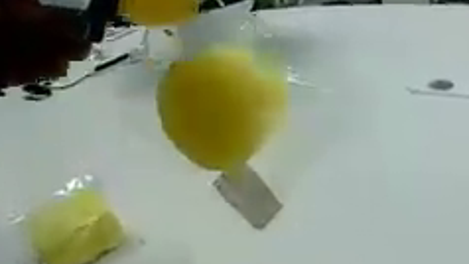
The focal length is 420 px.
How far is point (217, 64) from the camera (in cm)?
23.6
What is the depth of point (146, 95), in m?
0.795
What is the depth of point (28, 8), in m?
0.230
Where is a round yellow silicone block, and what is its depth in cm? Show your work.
Position in the image: (223, 101)
Endpoints: (172, 65), (265, 141)
Size in the image = sqrt((265 - 172)**2 + (141 - 65)**2) = 120 px
Actual size ~ 7.2 cm
Distance = focal length * actual size / size in the image = 420 * 7.2 / 120 = 25.2 cm
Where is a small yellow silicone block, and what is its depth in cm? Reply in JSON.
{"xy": [73, 229], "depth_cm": 36.2}
